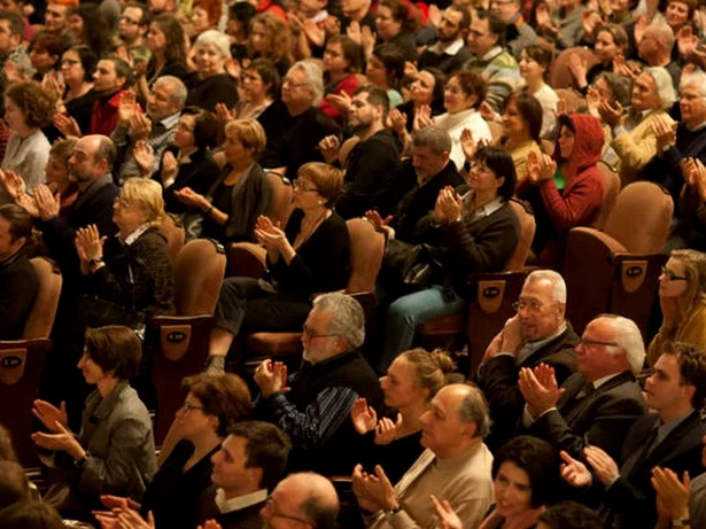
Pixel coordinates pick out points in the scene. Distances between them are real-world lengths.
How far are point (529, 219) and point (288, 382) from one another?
67.0 inches

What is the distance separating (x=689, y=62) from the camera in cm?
1306

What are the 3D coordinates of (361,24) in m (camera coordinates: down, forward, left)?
(-1.30, 15.61, -0.04)

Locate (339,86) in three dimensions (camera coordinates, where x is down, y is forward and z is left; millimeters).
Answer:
(-828, 13394, 64)

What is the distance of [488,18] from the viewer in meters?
13.8

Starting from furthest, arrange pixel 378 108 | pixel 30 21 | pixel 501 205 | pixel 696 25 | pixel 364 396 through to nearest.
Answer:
1. pixel 30 21
2. pixel 696 25
3. pixel 378 108
4. pixel 501 205
5. pixel 364 396

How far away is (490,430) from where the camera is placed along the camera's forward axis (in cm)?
784

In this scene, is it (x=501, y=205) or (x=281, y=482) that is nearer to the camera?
(x=281, y=482)

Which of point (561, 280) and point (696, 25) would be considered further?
point (696, 25)

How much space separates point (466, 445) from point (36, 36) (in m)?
8.77

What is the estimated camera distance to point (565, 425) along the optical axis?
713cm

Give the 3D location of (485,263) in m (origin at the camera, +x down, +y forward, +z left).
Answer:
(0.00, 9.67, -0.44)

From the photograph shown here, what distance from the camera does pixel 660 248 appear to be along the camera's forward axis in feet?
32.7

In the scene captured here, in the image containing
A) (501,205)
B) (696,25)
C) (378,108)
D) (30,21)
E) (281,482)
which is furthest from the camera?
(30,21)

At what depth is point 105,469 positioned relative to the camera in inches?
305

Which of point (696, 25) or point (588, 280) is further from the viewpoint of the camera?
point (696, 25)

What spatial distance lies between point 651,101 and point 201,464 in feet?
14.5

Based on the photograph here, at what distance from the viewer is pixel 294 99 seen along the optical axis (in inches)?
483

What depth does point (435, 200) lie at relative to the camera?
411 inches

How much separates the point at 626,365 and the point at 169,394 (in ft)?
7.46

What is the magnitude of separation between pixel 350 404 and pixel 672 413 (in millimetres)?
1129

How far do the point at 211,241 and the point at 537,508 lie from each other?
3.31 metres

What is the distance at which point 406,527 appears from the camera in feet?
22.4
